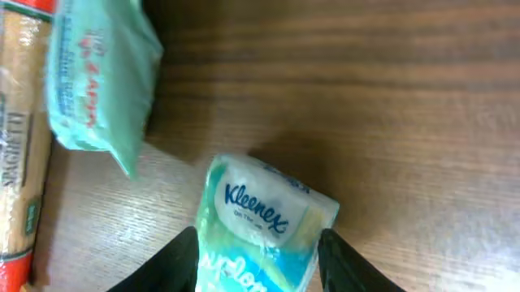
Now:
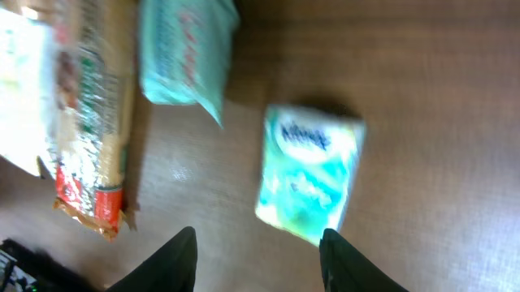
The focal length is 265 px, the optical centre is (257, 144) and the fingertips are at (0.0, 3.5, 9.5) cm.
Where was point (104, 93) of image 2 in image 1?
[5, 136]
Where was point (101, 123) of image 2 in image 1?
[2, 174]
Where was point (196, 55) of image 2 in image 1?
[99, 89]
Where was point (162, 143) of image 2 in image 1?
[81, 198]
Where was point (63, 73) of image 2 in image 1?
out of view
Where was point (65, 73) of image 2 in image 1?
out of view
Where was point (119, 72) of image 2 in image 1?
[26, 109]
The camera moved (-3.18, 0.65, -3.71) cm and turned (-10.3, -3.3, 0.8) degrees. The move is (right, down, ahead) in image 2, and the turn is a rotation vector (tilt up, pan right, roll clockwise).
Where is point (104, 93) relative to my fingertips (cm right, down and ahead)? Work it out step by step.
Same point in image 1: (5, 136)
Lens distortion: small
Without the rotation = (5, 136) rotated by (10.3, 3.3, -0.8) degrees = (28, 93)
Shift in x = 28 - 104 = -76 px
Pixels from centre = 28 - 257 = -229 px
Depth = (focal length * move right - pixels from centre * move ahead) / shift = (265 * (-3.18) - (-229) * (-3.71)) / (-76) = (-842.7 - 849.59) / (-76) = -1692.29 / (-76) = 22.3 cm
Right of the camera ≈ -13.1 cm
Down from the camera ≈ -4.4 cm
From the fingertips = (right, down, depth) - fingertips = (-13.1, -4.4, 22.3) - (0.0, 3.5, 9.5) = (-13.1, -7.9, 12.8) cm
Would the fingertips close on that exact spot? no
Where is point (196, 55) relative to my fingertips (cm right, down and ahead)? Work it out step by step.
Same point in image 1: (99, 89)
Lens distortion: small
Without the rotation = (99, 89) rotated by (10.3, 3.3, -0.8) degrees = (110, 42)
Shift in x = 110 - 196 = -86 px
Pixels from centre = 110 - 257 = -147 px
Depth = (focal length * move right - pixels from centre * move ahead) / shift = (265 * (-3.18) - (-147) * (-3.71)) / (-86) = (-842.7 - 545.37) / (-86) = -1388.07 / (-86) = 16.1 cm
Right of the camera = (x - centre x) * depth / focal length = (196 - 257) * 16.1 / 265 = -3.7 cm
Down from the camera = (y - centre y) * depth / focal length = (55 - 144) * 16.1 / 265 = -5.4 cm
From the fingertips = (right, down, depth) - fingertips = (-3.7, -5.4, 16.1) - (0.0, 3.5, 9.5) = (-3.7, -8.9, 6.6) cm
Would the fingertips close on that exact spot? no
